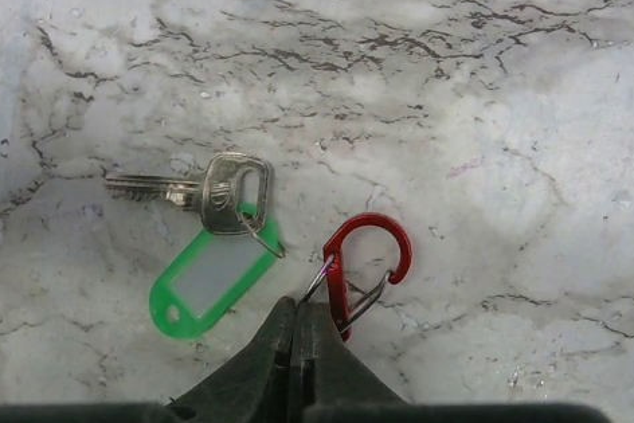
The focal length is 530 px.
Rotate this picture by 180°. Which side is the green tag at (218, 267) on relative to the red carabiner, right or left?
right
If the box drawn around the green tag at (218, 267) is expanded until it covers the red carabiner too, which vertical edge of the box stays where it was, the left or right one?
left
